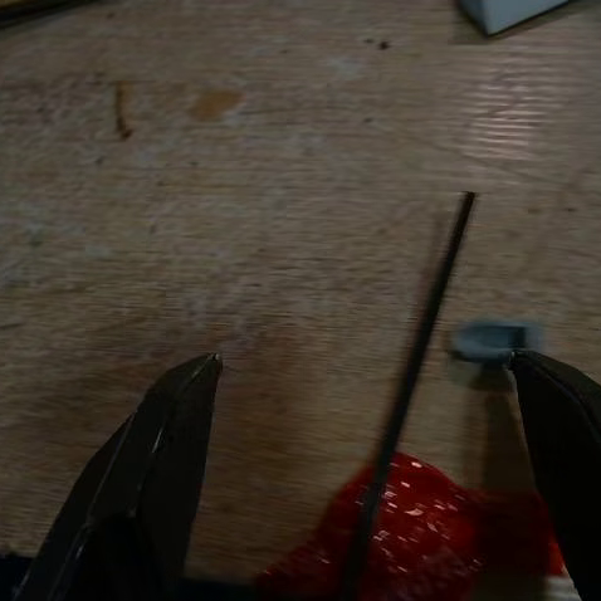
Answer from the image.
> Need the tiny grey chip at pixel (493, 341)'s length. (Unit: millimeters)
19mm
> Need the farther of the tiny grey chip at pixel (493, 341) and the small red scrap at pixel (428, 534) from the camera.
The tiny grey chip
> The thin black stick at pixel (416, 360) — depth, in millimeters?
117mm
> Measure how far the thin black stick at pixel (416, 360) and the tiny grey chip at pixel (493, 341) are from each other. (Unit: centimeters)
1.8cm
